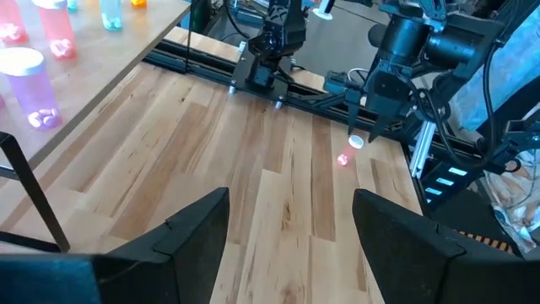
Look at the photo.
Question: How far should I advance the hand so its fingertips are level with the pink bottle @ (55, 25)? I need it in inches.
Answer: 8.0 inches

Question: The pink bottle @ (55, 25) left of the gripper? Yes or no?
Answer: Yes

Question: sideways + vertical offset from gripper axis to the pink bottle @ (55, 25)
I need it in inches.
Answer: Left by 9.0 inches, up by 3.3 inches

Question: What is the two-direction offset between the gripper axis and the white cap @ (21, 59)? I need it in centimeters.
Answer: Left by 19.2 centimeters, up by 5.3 centimeters

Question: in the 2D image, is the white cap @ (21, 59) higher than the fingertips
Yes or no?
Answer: Yes

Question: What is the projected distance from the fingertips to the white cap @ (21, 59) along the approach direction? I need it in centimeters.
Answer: 11.0 centimeters

